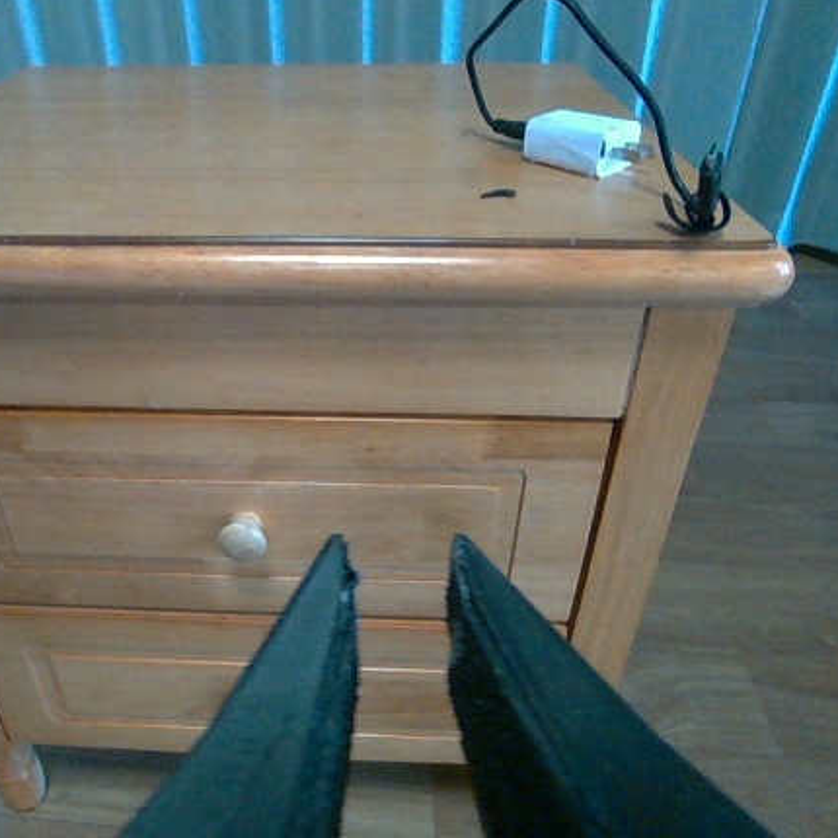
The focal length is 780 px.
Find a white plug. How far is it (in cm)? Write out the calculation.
Position in the image: (585, 145)
Edge pixels: (524, 134), (647, 154)
Span in pixels = √((647 - 524)² + (154 - 134)²) = 125 px
Actual span ≈ 6.2 cm
Distance from the camera = focal length × actual span / span in pixels = 780 × 6.2 / 125 = 38.7 cm
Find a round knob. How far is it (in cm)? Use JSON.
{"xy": [244, 540], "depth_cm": 40.2}
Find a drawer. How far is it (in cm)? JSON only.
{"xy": [45, 507], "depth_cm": 42.7}
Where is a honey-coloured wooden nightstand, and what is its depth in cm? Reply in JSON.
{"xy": [127, 332], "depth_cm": 35.9}
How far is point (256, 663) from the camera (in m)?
0.074
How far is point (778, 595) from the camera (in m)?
0.798
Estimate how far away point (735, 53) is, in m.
1.232
